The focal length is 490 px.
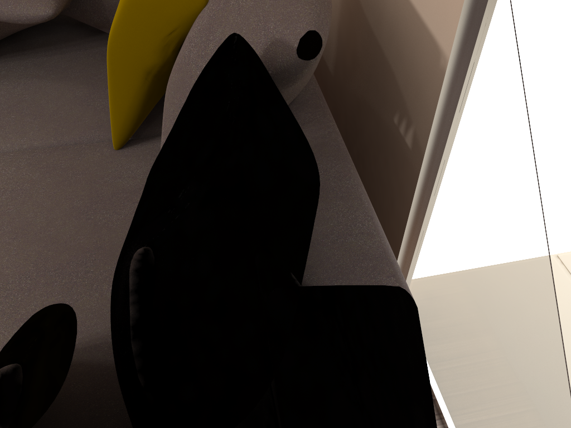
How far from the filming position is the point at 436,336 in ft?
4.64

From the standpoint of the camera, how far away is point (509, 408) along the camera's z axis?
3.54ft

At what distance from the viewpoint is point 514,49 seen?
876 mm

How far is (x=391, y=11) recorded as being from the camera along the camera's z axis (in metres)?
1.29

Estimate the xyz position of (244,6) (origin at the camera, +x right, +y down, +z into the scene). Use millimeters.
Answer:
(-86, -434, 1034)

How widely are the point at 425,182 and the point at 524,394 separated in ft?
1.79

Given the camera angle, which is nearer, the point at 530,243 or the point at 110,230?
the point at 530,243

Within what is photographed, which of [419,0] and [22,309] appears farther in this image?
[419,0]

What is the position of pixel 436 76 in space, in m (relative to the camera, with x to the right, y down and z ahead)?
(0.33, -0.31, 1.10)

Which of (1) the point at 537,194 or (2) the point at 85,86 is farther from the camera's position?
(2) the point at 85,86

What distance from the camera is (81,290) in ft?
3.58

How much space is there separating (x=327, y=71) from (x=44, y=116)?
1075 millimetres

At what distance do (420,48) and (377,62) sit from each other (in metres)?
0.29

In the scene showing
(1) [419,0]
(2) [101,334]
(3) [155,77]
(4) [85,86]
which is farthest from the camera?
(4) [85,86]

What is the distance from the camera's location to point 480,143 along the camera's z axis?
1032mm

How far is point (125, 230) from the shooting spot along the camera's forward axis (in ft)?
4.00

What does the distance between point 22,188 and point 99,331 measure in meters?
0.53

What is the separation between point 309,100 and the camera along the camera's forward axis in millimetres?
1250

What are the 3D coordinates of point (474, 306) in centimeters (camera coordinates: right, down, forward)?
(45, 22, 116)

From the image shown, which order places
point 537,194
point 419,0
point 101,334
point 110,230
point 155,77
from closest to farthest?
point 537,194 < point 101,334 < point 419,0 < point 110,230 < point 155,77

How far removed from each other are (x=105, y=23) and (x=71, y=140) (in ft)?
1.66

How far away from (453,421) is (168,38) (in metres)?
1.29

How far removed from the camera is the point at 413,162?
129 centimetres
